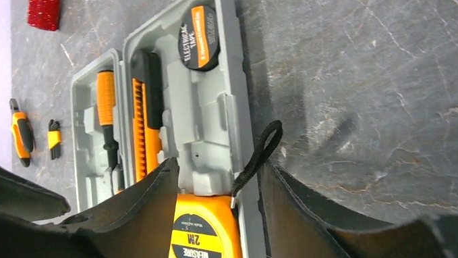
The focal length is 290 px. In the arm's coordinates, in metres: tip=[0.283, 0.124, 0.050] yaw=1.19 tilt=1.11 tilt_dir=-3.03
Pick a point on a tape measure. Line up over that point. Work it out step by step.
Tape measure: at (204, 247)
Spot straight below the gripper: (268, 159)
Offset right in the picture: about -0.029 m
Offset up in the picture: about -0.055 m
Picture right, in the arm's axes = (cos(yaw), sin(yaw)) = (cos(1.19), sin(1.19)) = (0.372, 0.928)
Picture up, in the arm's axes = (-sin(yaw), cos(yaw)) = (-0.928, 0.372)
Move = offset right * picture right + offset up * picture up = -0.029 * (0.372, 0.928) + (-0.055) * (-0.928, 0.372) = (0.040, -0.047) m
Goal = tip + move = (0.283, 0.124) + (0.040, -0.047) = (0.323, 0.077) m
Distance to move = sqrt(0.040^2 + (-0.047)^2) = 0.062 m
Lined up before the move (within 0.02 m)? 0.062 >= 0.02, so no
